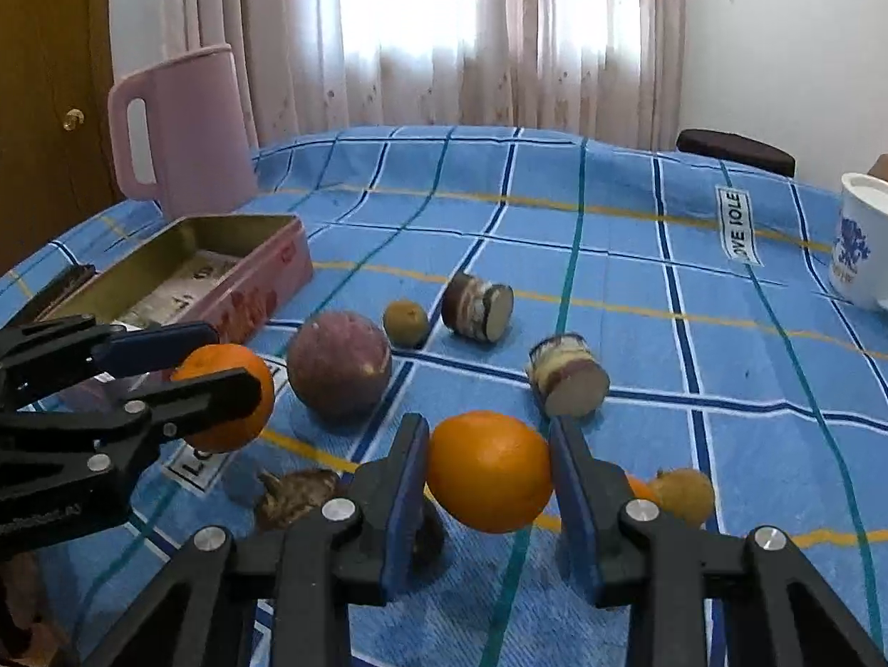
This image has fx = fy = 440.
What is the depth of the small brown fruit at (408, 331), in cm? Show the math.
Physical span ≈ 2.9 cm
Edges: (400, 299), (413, 350)
Span in the image = sqrt((413 - 400)^2 + (350 - 299)^2) = 53 px
Depth = focal length * physical span / span in the image = 440 * 2.9 / 53 = 24.1 cm
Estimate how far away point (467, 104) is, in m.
1.394
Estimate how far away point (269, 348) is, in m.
0.243
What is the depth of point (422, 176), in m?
0.461
